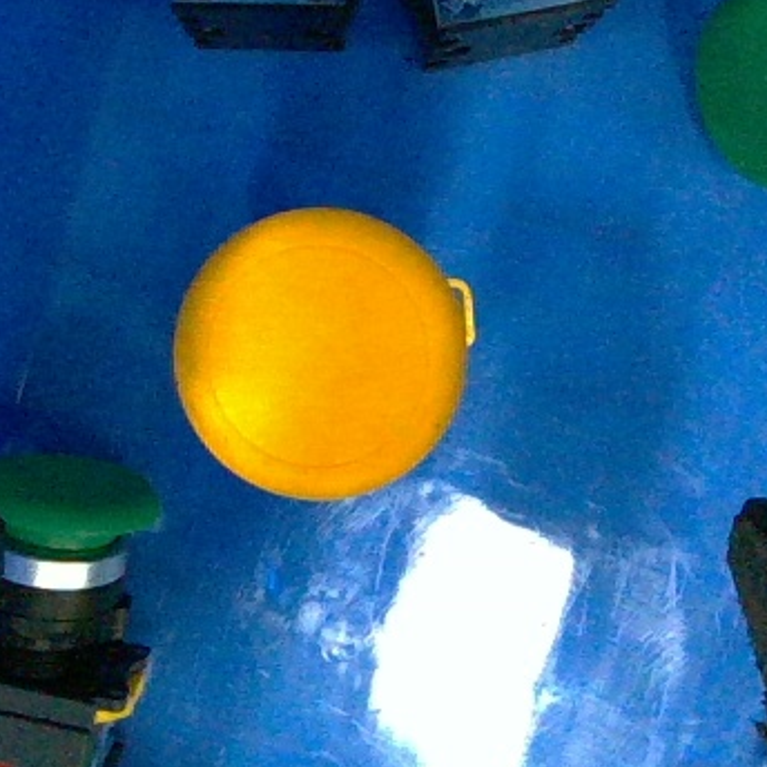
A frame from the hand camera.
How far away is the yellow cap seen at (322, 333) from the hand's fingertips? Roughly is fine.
2 centimeters
